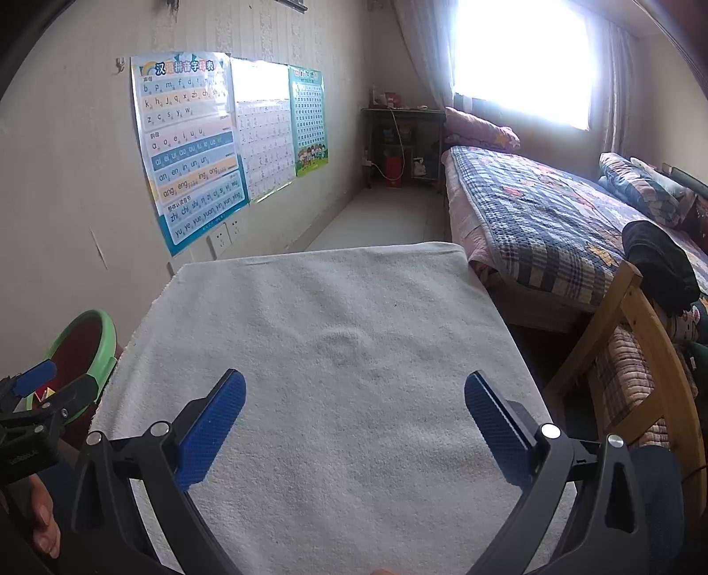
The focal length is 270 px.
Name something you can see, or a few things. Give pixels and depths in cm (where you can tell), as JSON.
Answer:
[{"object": "towel", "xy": [336, 319], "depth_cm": 34.4}, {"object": "plaid quilt", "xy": [544, 220], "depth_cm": 50.6}, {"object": "bin", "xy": [103, 340]}, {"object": "wooden chair", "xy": [628, 304]}, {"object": "pinyin poster", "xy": [190, 150], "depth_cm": 59.8}, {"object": "bright window", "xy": [522, 58]}]

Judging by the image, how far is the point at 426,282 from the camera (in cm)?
39.9

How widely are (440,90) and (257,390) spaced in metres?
2.612

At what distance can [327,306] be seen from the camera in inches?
14.33

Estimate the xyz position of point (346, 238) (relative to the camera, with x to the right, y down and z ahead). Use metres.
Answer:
(-0.045, -0.335, 1.515)

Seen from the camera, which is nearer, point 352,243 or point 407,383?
point 407,383

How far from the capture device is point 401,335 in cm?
31.7

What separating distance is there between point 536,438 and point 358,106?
2337 millimetres

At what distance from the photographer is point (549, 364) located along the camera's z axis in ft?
1.657

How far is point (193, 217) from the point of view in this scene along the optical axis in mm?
688

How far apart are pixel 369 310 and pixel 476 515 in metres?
0.270

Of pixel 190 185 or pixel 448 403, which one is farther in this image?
pixel 190 185

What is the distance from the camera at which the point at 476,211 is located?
1.760ft

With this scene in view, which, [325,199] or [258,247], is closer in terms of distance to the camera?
[258,247]

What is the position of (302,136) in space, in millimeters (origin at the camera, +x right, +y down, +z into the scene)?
(-260, -809, 1176)

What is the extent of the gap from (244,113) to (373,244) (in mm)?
937

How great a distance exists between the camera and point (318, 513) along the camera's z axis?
165 millimetres

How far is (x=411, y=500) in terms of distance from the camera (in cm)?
17.2
